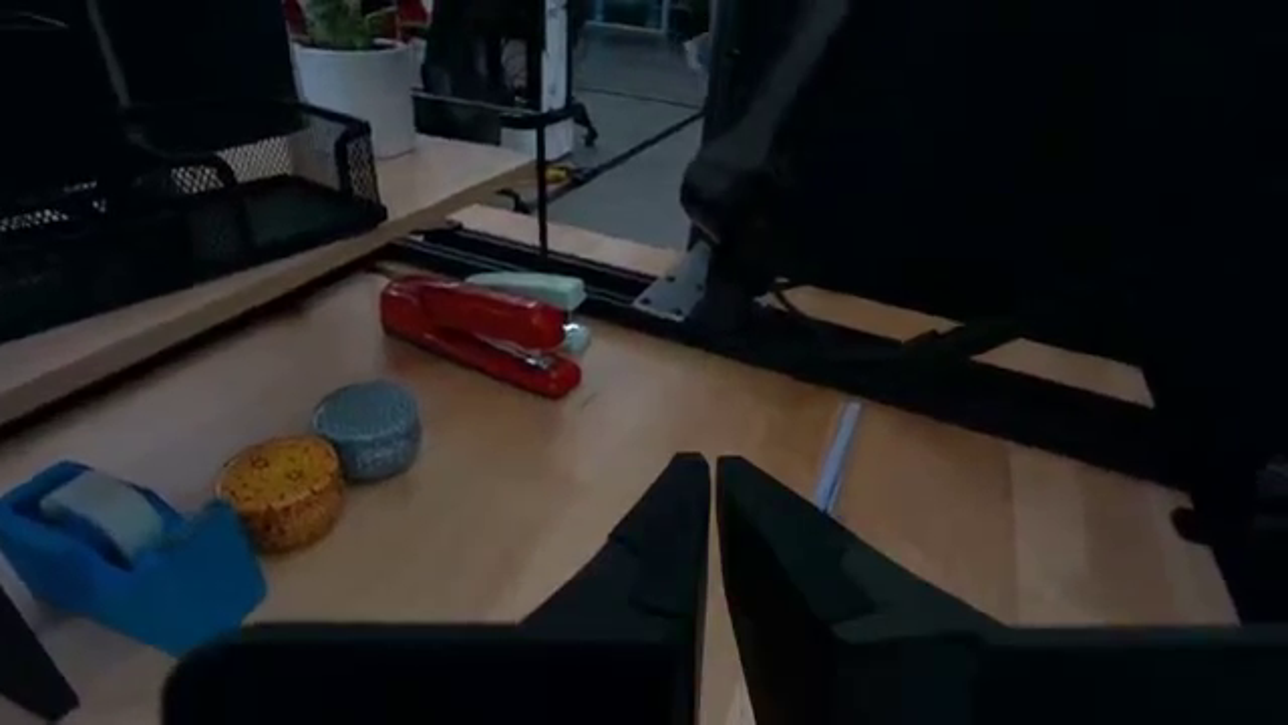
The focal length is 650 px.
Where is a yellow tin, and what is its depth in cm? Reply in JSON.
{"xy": [284, 490], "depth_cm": 34.6}
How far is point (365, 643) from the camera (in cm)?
3.4
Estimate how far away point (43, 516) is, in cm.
30.3
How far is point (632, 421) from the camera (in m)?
0.49
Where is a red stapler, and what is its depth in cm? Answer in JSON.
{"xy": [486, 333], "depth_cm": 51.1}
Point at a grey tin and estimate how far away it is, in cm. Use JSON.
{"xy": [367, 427], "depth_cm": 39.4}
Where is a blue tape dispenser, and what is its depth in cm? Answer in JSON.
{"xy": [121, 554], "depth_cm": 29.3}
